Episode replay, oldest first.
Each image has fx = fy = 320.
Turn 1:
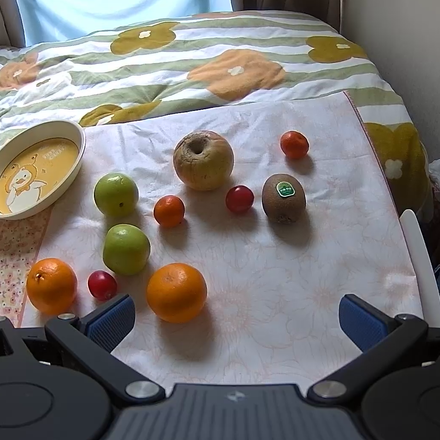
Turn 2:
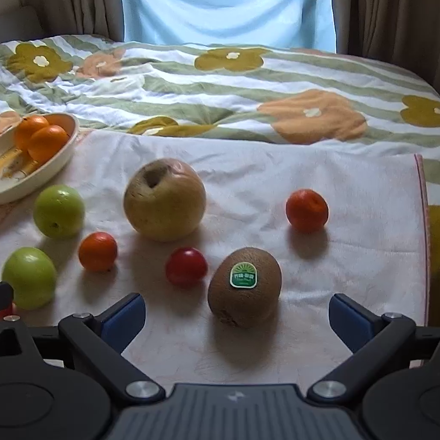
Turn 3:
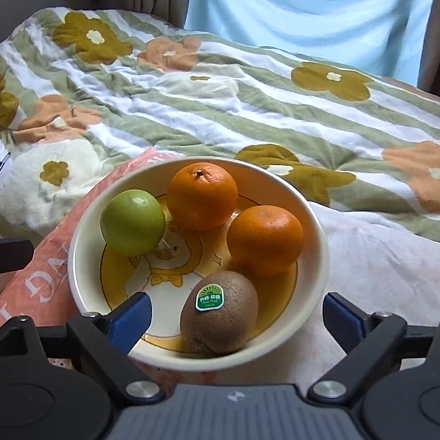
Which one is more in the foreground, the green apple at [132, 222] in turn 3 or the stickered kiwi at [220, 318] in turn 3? Checking the green apple at [132, 222] in turn 3 against the stickered kiwi at [220, 318] in turn 3, the one with less depth is the stickered kiwi.
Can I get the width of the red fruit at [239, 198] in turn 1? To grasp the red fruit at [239, 198] in turn 1, the gripper must open about 0.032 meters.
